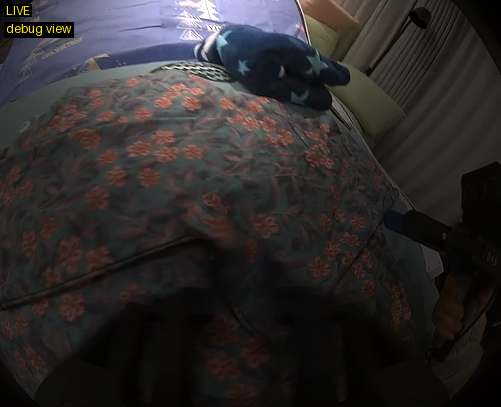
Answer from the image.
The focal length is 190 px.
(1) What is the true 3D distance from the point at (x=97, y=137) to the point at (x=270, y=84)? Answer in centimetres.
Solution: 23.1 centimeters
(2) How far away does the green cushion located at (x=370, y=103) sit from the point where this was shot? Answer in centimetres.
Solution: 74.5 centimeters
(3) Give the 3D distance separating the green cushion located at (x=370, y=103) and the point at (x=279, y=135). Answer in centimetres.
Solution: 91.1 centimeters
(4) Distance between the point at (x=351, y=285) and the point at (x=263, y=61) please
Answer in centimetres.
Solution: 28.1 centimeters
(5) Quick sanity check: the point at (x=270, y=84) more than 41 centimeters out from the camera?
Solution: no
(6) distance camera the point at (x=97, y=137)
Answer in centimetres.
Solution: 12.7 centimeters
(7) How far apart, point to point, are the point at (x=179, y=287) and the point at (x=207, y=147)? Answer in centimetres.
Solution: 11.7 centimeters
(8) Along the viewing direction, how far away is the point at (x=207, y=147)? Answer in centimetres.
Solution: 16.4 centimeters
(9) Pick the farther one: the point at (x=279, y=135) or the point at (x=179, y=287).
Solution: the point at (x=279, y=135)
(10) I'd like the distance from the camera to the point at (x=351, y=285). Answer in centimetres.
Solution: 12.9 centimeters
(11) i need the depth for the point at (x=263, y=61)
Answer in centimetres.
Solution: 21.6 centimeters
